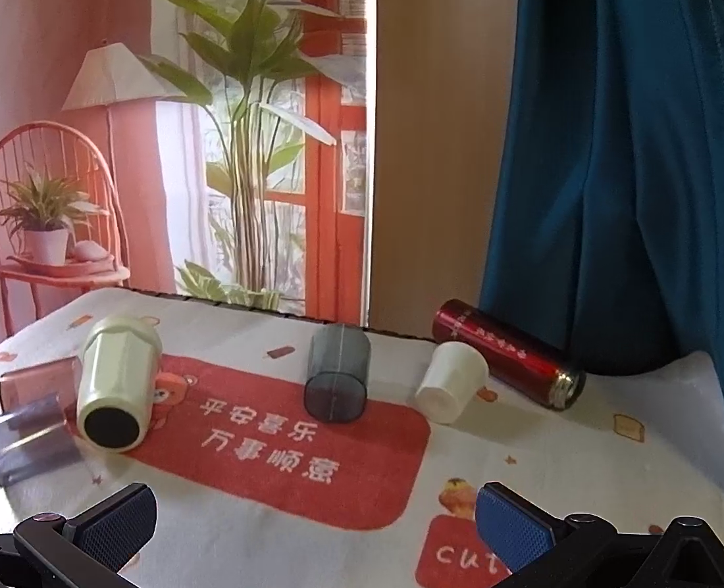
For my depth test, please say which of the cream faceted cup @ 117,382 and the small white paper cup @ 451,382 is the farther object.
The small white paper cup.

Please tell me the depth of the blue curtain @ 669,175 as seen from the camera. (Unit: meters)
~0.390 m.

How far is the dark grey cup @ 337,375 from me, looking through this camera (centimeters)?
~46.4 cm.

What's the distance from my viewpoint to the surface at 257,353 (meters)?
~0.599 m.

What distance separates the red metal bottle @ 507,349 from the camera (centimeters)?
~53.3 cm.

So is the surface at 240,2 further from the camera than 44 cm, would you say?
Yes.

